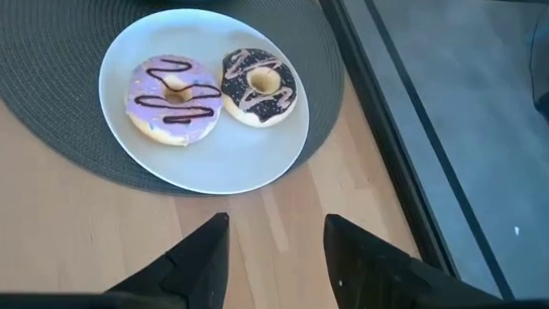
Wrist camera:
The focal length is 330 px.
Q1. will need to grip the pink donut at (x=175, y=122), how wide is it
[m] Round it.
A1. 0.08 meters.

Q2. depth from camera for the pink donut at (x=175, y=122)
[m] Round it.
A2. 0.27 meters.

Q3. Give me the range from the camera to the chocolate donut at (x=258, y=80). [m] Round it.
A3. 0.32 meters.

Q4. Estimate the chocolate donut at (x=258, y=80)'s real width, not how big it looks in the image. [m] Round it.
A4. 0.08 meters.

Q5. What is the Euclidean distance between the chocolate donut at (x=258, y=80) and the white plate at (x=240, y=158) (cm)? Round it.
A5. 8 centimeters.

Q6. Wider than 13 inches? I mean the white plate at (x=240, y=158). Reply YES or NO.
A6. NO.

